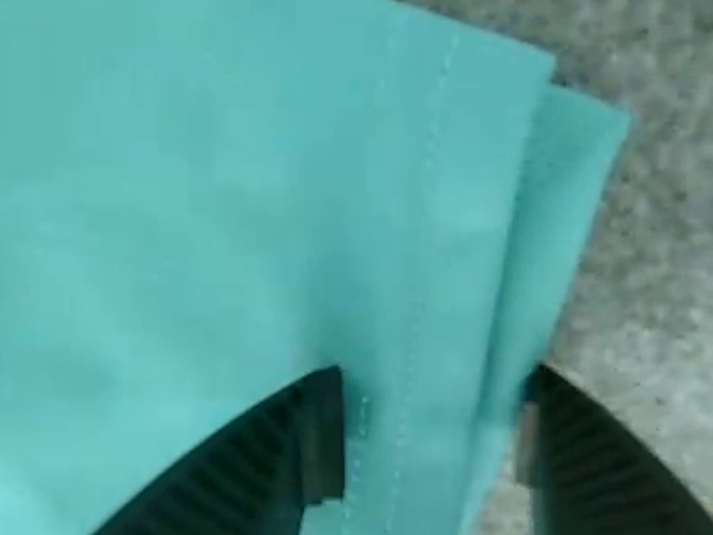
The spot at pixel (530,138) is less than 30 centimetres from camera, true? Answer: Yep.
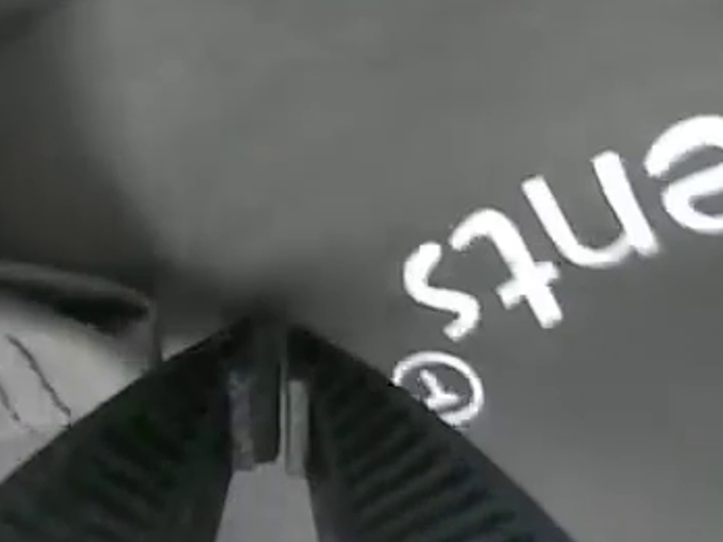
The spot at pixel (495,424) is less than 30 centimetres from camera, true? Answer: Yep.
